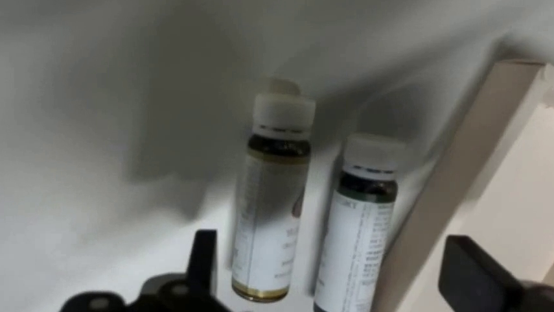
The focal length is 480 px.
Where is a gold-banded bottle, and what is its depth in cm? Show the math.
Pixel: (271, 213)
Edges: (252, 300), (288, 81)
Apparent span = sqrt((288 - 252)^2 + (300 - 81)^2) = 222 px
Physical span: about 8.5 cm
Depth = focal length * physical span / apparent span = 480 * 8.5 / 222 = 18.4 cm
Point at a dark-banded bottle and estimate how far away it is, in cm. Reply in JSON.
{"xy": [353, 249], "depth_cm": 18.1}
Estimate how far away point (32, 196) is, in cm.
17.4
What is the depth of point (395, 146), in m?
0.174
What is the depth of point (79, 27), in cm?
15.9
